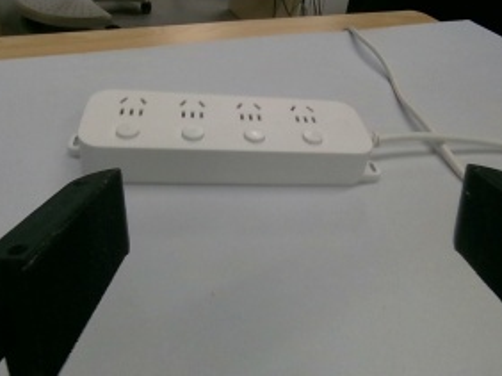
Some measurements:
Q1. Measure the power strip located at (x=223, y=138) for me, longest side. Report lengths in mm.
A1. 199

